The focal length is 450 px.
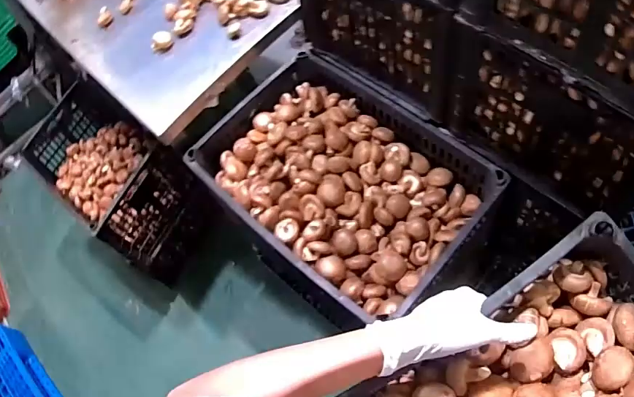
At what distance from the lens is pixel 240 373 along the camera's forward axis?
368 mm

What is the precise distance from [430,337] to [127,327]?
1.47 m

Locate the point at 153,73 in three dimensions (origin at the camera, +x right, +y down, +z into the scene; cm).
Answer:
(-38.0, -27.5, 95.1)

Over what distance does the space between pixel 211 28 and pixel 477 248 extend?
0.82 m

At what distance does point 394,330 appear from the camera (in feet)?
1.26

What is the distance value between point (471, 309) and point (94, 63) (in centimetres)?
107.0

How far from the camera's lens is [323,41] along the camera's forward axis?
0.93m

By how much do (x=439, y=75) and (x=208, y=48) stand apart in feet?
1.71

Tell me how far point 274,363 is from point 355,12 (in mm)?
651

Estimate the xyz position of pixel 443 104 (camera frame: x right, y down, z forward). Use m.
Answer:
(0.225, -0.169, 0.774)

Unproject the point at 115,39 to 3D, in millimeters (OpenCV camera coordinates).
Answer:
(-550, -405, 1057)

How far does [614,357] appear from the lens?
15.06 inches

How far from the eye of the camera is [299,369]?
362 mm

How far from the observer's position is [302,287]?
131.6 cm

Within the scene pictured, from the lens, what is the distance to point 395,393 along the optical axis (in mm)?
468

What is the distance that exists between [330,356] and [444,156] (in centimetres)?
59.1

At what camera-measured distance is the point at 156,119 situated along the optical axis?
2.859ft

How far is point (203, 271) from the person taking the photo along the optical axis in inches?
59.77
